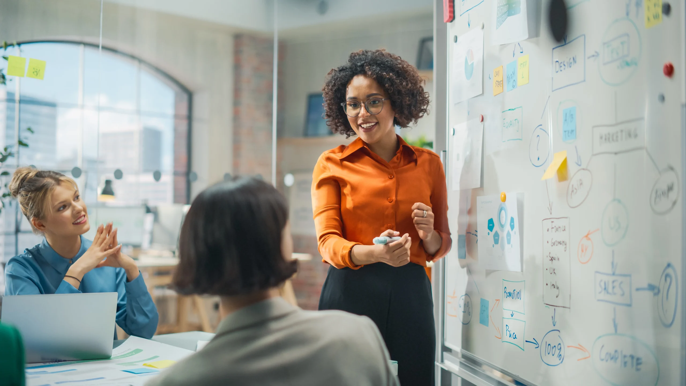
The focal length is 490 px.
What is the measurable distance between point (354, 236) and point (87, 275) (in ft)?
3.06

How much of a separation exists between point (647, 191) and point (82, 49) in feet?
13.7

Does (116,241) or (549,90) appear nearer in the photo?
(549,90)

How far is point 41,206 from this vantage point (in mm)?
1685

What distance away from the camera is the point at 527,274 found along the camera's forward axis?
1432 mm

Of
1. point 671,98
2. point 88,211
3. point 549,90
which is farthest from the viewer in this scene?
point 88,211

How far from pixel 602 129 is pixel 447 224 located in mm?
620

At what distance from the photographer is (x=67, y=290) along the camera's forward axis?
1544mm

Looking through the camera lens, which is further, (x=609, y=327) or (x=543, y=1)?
(x=543, y=1)

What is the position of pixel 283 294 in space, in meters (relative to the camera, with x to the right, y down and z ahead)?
(-0.57, 0.98, 4.75)

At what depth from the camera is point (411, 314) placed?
1535mm

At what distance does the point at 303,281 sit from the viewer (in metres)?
5.12

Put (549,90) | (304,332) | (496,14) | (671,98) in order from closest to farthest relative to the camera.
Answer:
(304,332) → (671,98) → (549,90) → (496,14)

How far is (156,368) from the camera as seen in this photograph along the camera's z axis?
1.24 m

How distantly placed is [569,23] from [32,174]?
175 centimetres

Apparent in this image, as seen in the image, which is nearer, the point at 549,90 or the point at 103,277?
the point at 549,90

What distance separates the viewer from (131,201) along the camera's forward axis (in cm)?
440

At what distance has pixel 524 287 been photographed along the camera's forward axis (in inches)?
56.8

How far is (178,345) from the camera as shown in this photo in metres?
1.77

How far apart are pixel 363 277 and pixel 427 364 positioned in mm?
338

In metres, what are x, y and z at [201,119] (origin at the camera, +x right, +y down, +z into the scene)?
(-1.41, -0.73, 4.92)

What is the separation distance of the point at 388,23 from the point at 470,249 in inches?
143

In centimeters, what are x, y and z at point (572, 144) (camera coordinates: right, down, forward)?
(58, -12, 125)
